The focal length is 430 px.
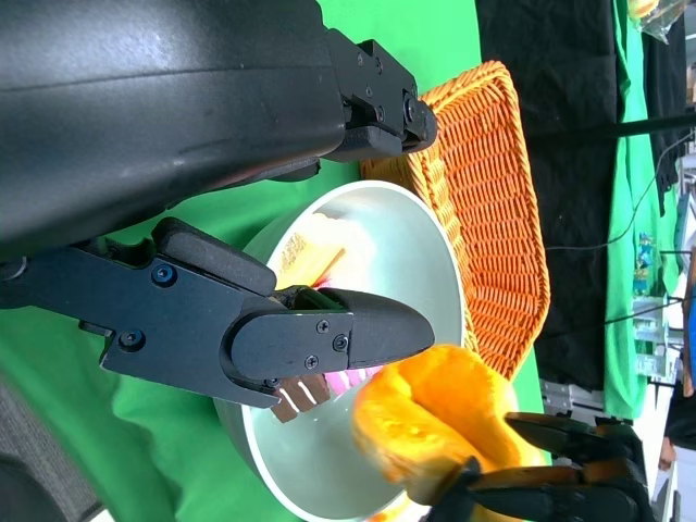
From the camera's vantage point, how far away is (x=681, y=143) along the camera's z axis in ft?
3.35

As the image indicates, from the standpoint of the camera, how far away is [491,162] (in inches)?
17.90

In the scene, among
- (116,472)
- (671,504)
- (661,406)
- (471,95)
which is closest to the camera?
(116,472)

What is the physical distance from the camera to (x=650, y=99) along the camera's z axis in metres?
0.88

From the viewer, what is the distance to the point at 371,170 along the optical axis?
0.37 metres

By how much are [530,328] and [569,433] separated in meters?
0.25

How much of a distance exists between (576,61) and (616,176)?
224 millimetres

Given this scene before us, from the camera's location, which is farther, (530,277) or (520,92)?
(520,92)

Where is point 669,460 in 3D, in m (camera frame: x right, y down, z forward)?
(1.515, 0.958, 2.033)

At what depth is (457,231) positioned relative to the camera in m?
0.49

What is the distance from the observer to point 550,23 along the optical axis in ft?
2.48

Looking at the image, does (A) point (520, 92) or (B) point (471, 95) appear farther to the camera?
(A) point (520, 92)

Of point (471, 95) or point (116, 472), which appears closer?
point (116, 472)

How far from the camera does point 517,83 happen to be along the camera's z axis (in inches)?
32.35

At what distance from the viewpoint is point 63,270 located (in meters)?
0.07

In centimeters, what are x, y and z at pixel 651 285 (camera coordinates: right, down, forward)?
(67.6, 5.3, 96.1)

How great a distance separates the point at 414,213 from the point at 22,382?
0.25 m

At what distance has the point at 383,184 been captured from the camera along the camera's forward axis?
0.894 feet

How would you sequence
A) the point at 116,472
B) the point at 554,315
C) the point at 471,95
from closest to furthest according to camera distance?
1. the point at 116,472
2. the point at 471,95
3. the point at 554,315

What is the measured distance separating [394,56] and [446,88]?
9.2 centimetres

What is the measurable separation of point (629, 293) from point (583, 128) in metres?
0.36

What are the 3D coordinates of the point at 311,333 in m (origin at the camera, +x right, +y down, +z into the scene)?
(-0.011, 0.017, 0.103)

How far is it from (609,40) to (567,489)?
798mm
